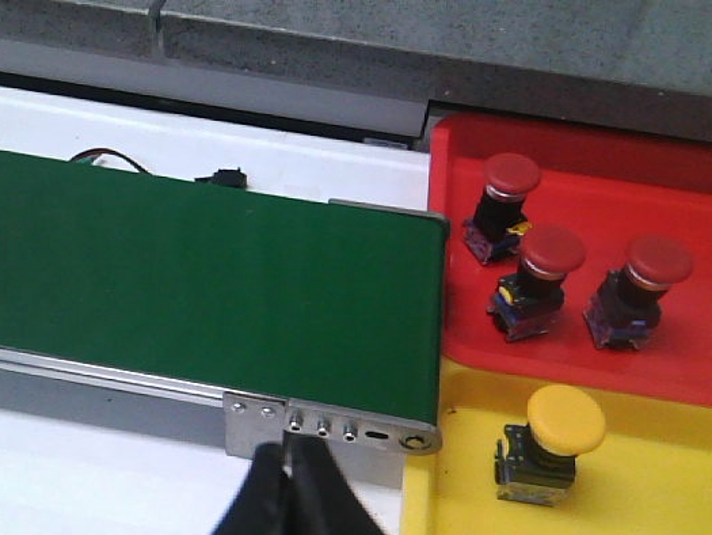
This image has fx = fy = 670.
Tell me whether the red button located at (513, 173) is left or right of the end effector. right
How far must you still advance to be level with the yellow button located at (567, 421) (metres)? 0.193 m
need to line the fingers up with the yellow button located at (567, 421), which way, left or right? right
